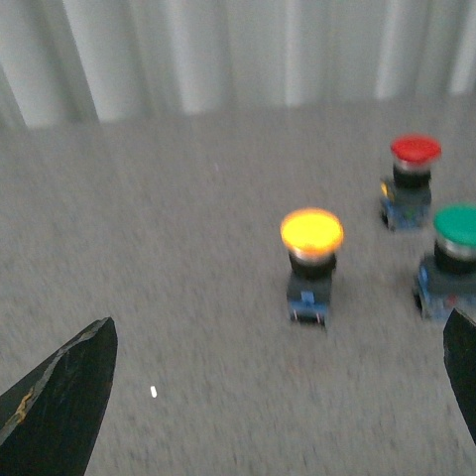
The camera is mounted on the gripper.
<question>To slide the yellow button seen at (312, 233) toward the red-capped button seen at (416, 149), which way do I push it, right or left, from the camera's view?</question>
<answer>right</answer>
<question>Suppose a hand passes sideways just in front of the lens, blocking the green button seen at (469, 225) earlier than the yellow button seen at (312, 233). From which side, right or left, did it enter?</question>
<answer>right</answer>
